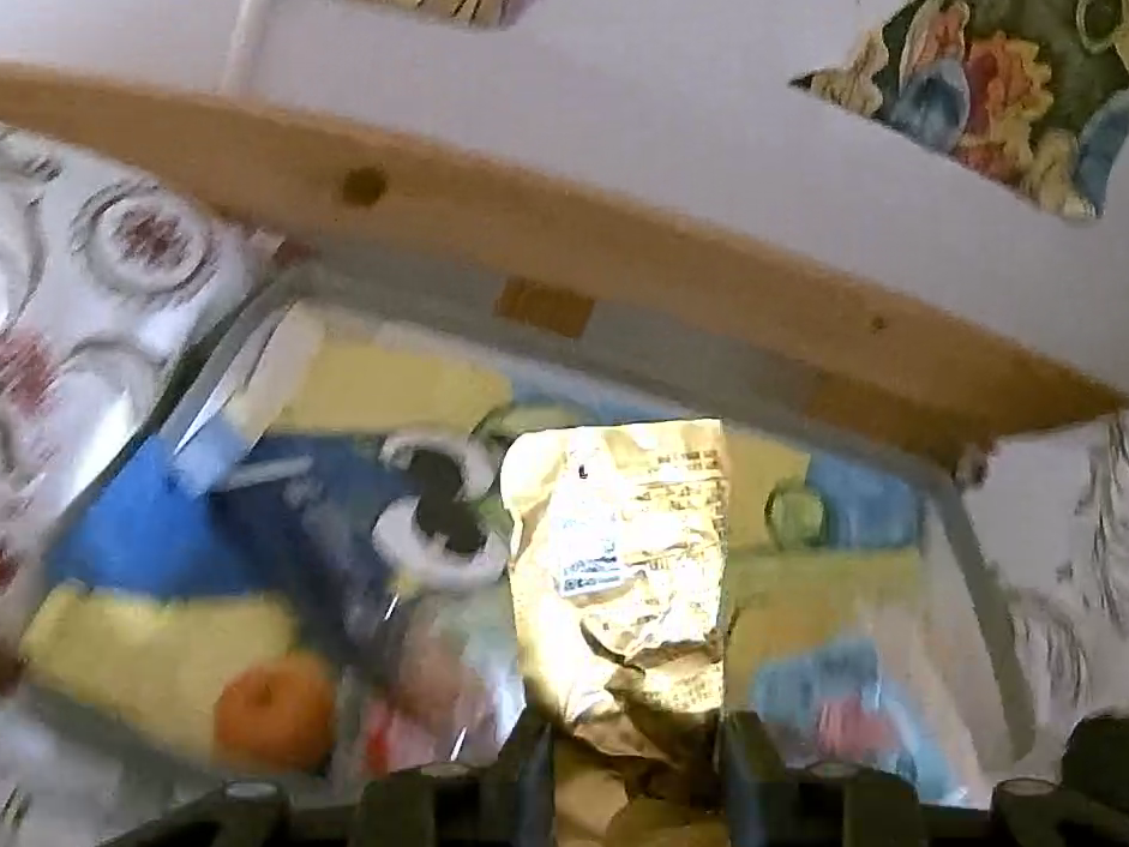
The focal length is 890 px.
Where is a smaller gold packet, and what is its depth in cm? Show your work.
Location: (616, 511)
Edges: (613, 426), (613, 755)
Size in the image = 755 − 426 = 329 px
Actual size ≈ 5.4 cm
Depth = focal length × actual size / size in the image = 890 × 5.4 / 329 = 14.6 cm
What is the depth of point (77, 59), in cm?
38.2
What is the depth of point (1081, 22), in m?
0.461
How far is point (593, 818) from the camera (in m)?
0.141
